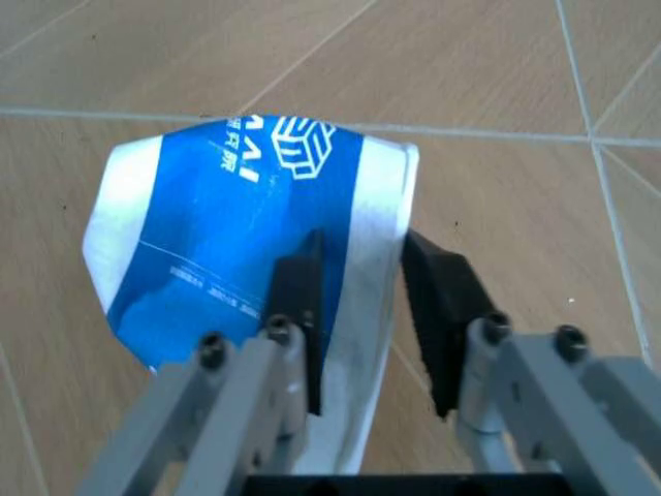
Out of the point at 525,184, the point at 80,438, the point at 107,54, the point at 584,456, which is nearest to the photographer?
the point at 584,456

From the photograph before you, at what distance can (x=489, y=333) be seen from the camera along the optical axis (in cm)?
8.5

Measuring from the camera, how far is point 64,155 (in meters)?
0.186

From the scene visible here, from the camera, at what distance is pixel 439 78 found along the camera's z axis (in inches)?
7.59

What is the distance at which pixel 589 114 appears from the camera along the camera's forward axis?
18.0 cm

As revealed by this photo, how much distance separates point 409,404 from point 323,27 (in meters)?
0.175

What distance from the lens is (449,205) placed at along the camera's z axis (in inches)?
6.52

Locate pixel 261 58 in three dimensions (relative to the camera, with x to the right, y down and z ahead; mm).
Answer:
(-40, -89, 204)

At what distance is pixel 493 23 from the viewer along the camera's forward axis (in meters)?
0.205

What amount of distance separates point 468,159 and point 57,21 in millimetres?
275

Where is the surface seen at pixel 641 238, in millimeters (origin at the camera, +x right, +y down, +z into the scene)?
(150, -5, 156)

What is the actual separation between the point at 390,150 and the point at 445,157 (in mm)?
62

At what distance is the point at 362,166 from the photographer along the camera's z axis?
0.126 metres

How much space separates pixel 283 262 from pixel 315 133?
46 millimetres

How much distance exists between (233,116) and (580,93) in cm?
19.7

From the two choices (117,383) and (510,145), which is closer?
(117,383)

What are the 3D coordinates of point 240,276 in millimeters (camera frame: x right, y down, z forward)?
(-34, 7, 129)

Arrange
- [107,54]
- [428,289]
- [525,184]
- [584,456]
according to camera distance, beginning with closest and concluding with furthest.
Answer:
[584,456], [428,289], [525,184], [107,54]

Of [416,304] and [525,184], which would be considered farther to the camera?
[525,184]

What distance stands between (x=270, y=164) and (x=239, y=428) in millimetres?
85

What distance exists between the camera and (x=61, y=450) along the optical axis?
13.7 centimetres

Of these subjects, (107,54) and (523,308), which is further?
(107,54)

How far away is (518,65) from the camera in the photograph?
7.60 inches
